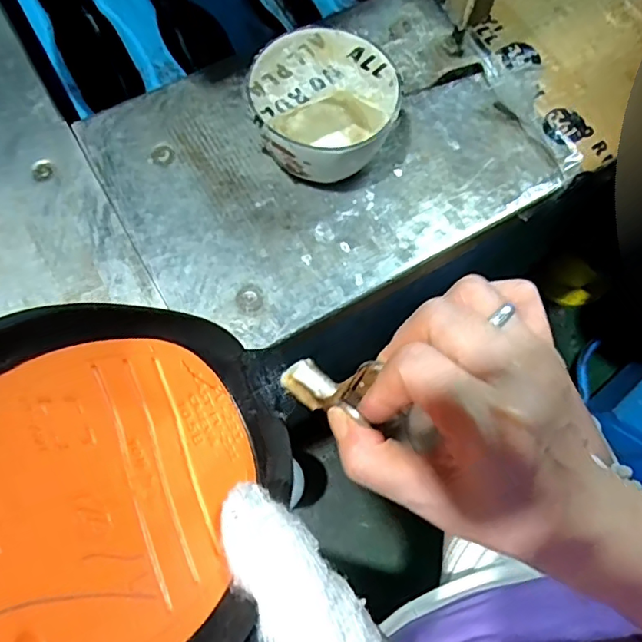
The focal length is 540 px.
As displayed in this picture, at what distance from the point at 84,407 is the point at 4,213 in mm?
313

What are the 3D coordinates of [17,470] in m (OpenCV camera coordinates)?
(-0.073, 0.036, 0.132)

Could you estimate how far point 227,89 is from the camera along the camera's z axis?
0.458m

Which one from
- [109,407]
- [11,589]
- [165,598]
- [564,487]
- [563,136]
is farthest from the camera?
[563,136]

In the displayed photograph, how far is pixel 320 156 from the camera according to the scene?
376mm

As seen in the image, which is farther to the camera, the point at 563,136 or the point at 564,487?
the point at 563,136

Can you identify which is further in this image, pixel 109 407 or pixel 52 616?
pixel 109 407

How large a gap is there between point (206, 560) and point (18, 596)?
0.233 ft

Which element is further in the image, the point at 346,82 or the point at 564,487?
the point at 346,82

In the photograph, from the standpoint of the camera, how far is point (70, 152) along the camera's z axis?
428 millimetres

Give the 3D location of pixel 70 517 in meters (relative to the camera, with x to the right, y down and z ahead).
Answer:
(-0.064, 0.050, 0.139)

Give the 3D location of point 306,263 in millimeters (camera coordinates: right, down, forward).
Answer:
(-11, -42, 404)

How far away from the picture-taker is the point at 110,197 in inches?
16.41

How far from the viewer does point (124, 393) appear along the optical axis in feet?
0.615

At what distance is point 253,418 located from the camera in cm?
24.6

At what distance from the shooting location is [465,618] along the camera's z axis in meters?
0.362

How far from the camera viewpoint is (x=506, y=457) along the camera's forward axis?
0.186 meters

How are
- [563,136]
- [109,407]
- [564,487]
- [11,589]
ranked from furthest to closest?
[563,136] → [564,487] → [109,407] → [11,589]

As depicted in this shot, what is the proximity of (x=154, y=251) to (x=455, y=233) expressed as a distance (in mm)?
228

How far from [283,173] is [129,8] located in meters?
0.299

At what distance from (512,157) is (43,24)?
474mm

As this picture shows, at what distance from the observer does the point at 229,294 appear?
394 mm

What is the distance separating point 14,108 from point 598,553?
0.499 meters
